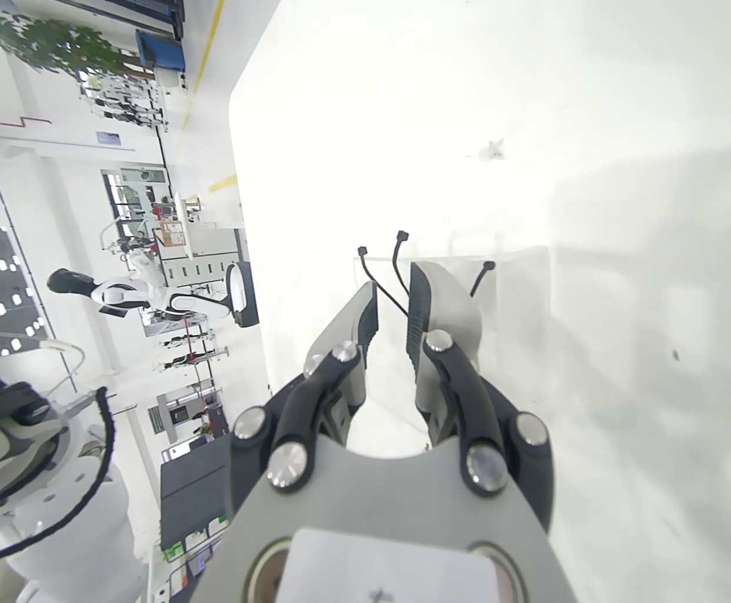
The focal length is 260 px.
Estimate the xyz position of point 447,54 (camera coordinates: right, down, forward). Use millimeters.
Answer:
(43, -129, 122)

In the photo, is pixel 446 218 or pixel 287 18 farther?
pixel 287 18

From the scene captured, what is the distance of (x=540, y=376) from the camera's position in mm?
121

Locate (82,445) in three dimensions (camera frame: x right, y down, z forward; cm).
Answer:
(-25.6, 12.9, 27.5)

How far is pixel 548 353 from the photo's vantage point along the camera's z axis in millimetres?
115

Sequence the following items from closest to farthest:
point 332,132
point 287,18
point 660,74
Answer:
point 660,74 < point 332,132 < point 287,18

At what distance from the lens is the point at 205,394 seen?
583.7cm

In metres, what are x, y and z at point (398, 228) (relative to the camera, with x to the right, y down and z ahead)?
(0.024, -0.052, 0.178)

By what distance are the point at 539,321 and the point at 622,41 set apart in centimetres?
10.6

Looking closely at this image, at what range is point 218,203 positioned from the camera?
376.7 cm

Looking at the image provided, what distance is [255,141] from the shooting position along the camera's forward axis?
1.262 feet

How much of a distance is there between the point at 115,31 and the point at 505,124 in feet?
18.535

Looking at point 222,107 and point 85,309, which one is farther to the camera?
point 85,309

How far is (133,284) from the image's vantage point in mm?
2337

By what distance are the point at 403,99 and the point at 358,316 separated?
0.467 ft

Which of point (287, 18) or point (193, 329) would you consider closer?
point (287, 18)

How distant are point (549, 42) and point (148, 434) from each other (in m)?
7.317

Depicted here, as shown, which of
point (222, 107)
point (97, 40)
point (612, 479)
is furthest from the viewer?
point (97, 40)

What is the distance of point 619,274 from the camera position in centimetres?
8.8

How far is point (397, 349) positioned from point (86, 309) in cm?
675.7

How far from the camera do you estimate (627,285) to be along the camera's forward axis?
0.087m

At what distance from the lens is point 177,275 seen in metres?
3.091

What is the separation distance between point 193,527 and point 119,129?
242.12 inches
